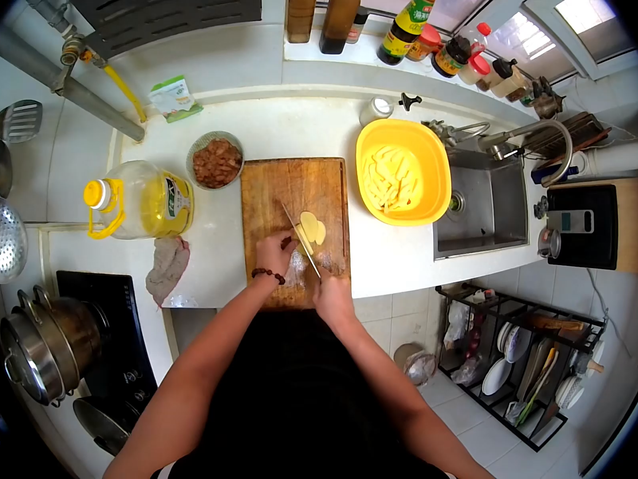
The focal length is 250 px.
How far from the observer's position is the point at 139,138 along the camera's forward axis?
534 millimetres

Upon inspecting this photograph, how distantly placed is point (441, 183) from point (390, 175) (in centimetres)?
14.9

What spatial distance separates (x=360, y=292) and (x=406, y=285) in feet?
0.484

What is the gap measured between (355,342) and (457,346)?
5.535 feet

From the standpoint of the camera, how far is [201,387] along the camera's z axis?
284 millimetres

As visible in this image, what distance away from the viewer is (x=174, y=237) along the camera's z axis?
1.822 feet

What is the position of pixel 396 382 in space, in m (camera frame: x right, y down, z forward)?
(0.136, 0.248, 0.359)

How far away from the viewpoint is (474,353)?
1200 mm

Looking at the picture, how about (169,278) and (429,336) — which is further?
(429,336)

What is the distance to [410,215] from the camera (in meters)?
0.664

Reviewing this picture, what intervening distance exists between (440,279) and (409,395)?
462mm

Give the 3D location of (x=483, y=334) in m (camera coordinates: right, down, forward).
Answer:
(1.070, 0.618, 1.234)

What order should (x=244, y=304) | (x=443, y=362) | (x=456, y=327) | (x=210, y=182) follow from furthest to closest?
(x=443, y=362) > (x=456, y=327) > (x=210, y=182) > (x=244, y=304)

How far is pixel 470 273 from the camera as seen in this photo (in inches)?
29.09

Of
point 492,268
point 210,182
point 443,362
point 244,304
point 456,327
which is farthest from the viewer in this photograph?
point 443,362

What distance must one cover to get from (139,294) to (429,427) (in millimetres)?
778

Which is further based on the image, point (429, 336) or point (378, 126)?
point (429, 336)

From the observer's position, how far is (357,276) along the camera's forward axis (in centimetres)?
66.3

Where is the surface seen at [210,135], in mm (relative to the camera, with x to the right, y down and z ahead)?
(-270, -258, 529)

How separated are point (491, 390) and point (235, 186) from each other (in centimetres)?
158.7

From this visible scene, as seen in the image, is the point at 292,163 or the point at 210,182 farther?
the point at 292,163

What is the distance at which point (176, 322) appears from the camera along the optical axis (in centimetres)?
77.8

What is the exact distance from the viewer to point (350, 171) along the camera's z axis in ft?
2.164
